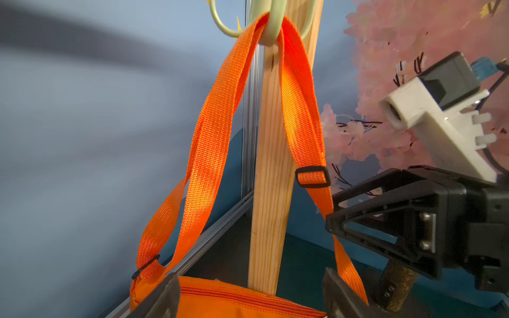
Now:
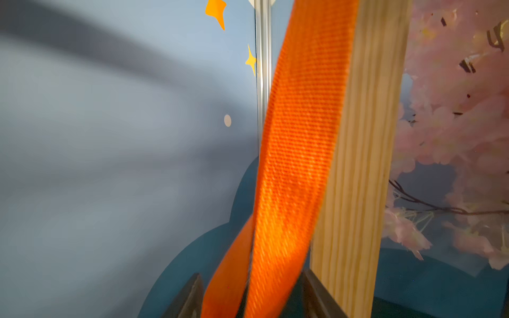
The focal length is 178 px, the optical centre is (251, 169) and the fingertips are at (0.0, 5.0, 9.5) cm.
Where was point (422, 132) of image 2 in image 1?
[350, 136]
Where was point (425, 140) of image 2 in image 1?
[351, 142]
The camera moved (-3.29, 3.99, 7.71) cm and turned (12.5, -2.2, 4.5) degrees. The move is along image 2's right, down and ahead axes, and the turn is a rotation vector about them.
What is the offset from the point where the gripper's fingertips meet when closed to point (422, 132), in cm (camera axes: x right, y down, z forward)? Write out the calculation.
In image 1: (350, 136)
Lens distortion: small
Without the rotation = (350, 136) rotated by (-12.5, 2.2, -4.5) degrees = (356, 167)
Shift in x = 356 - 422 = -66 px
Pixels from centre = 356 - 251 = 105 px
Depth = (focal length × move right - pixels from centre × move ahead) / shift = (178 × (-3.29) - 105 × 7.71) / (-66) = (-585.62 - 809.55) / (-66) = -1395.17 / (-66) = 21.1 cm
Right of the camera ≈ 20.3 cm
Down from the camera ≈ -4.2 cm
Offset = (right, down, depth) - fingertips = (20.3, -4.2, 21.1) - (0.0, 5.0, 9.5) = (20.3, -9.2, 11.6) cm
Between the fingers? no
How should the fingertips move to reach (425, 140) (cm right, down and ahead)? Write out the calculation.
In image 1: (351, 142)
Lens distortion: small
Without the rotation = (351, 142) rotated by (-12.5, 2.2, -4.5) degrees = (358, 173)
Shift in x = 358 - 425 = -67 px
Pixels from centre = 358 - 251 = 107 px
Depth = (focal length × move right - pixels from centre × move ahead) / shift = (178 × (-3.29) - 107 × 7.71) / (-67) = (-585.62 - 824.97) / (-67) = -1410.59 / (-67) = 21.1 cm
Right of the camera = (x - centre x) × depth / focal length = (425 - 251) × 21.1 / 178 = 20.6 cm
Down from the camera = (y - centre y) × depth / focal length = (140 - 169) × 21.1 / 178 = -3.4 cm
Offset = (right, down, depth) - fingertips = (20.6, -3.4, 21.1) - (0.0, 5.0, 9.5) = (20.6, -8.4, 11.6) cm
Between the fingers? no
